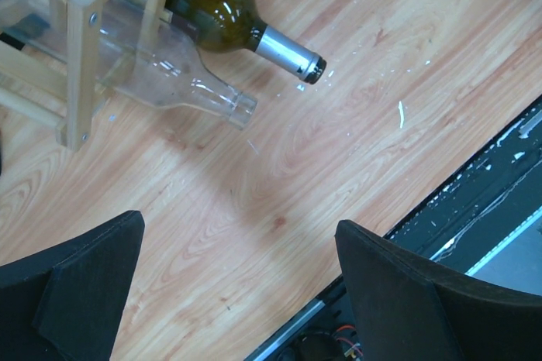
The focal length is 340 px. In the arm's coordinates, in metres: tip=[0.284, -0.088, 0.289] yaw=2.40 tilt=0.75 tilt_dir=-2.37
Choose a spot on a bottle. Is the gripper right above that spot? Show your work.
Bottle: at (218, 10)
Going straight down, the gripper lands at: (228, 165)
Error right in the image ~ -0.013 m
Error up in the image ~ 0.146 m
Image right, in the arm's axes = (cos(yaw), sin(yaw)) = (cos(2.40), sin(2.40)) = (-0.737, 0.675)
Image up, in the arm's axes = (-sin(yaw), cos(yaw)) = (-0.675, -0.737)
Move = error right * image right + error up * image up = -0.013 * (-0.737, 0.675) + 0.146 * (-0.675, -0.737) = (-0.089, -0.116) m
Target = tip + move = (0.284, -0.088) + (-0.089, -0.116) = (0.195, -0.204) m
Distance to move = sqrt((-0.089)**2 + (-0.116)**2) = 0.146 m
Lined up (within 0.02 m)? 0.146 >= 0.02, so no
